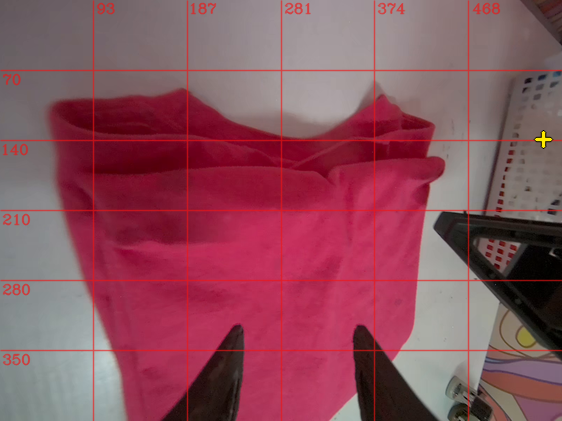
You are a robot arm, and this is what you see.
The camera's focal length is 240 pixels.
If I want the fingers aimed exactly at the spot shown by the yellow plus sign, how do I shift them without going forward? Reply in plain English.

The planar move that aligns the end effector with the spot shown by the yellow plus sign is 30.3cm to the right and 2.8cm up.

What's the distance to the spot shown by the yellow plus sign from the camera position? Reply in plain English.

The camera is separated from the spot shown by the yellow plus sign by 28.6cm.

